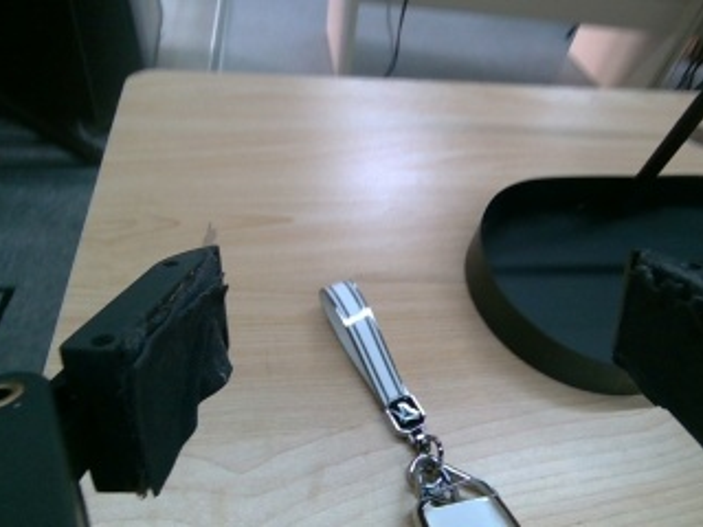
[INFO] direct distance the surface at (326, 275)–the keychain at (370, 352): 7 cm
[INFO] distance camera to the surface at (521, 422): 24 cm
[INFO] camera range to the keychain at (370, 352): 24 cm
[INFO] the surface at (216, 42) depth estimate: 197 cm
